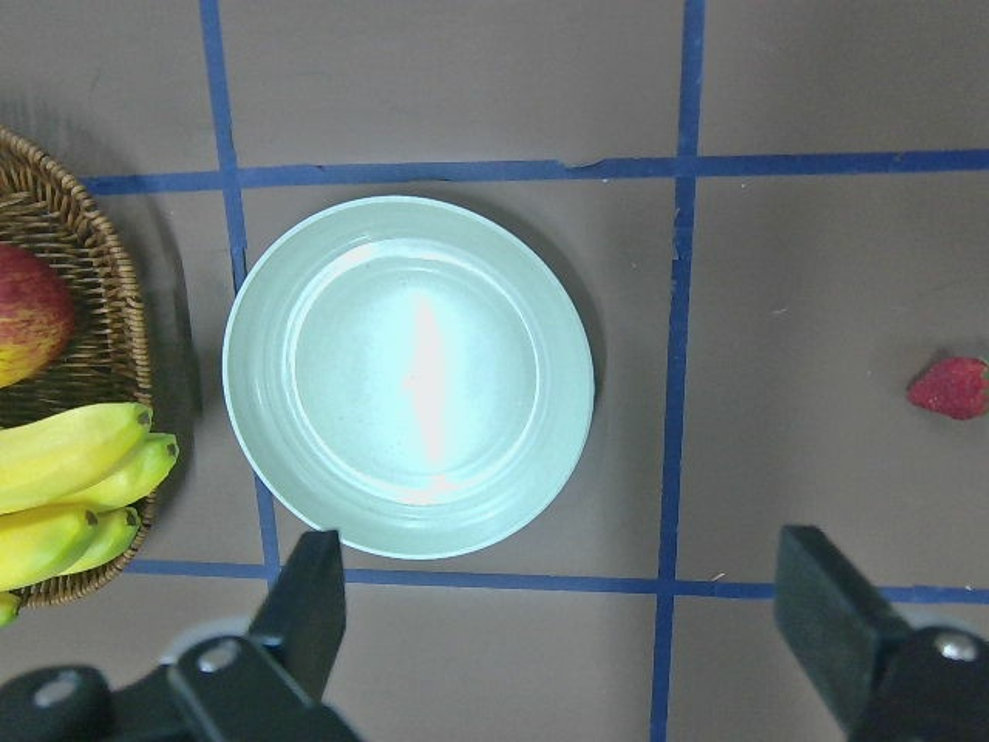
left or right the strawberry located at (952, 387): Right.
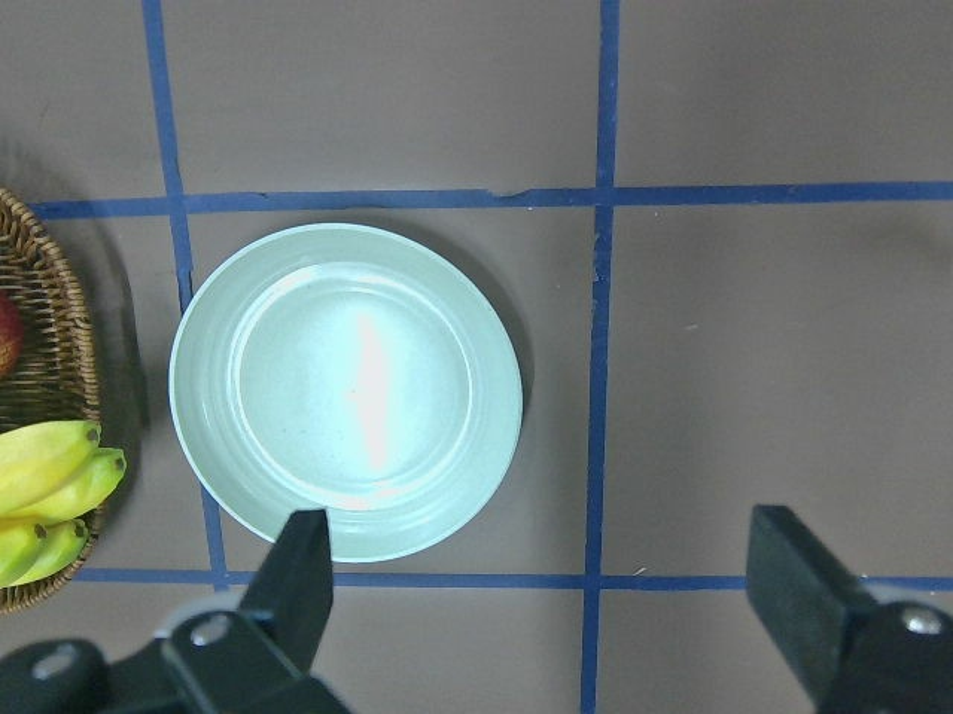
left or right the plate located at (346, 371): Left.
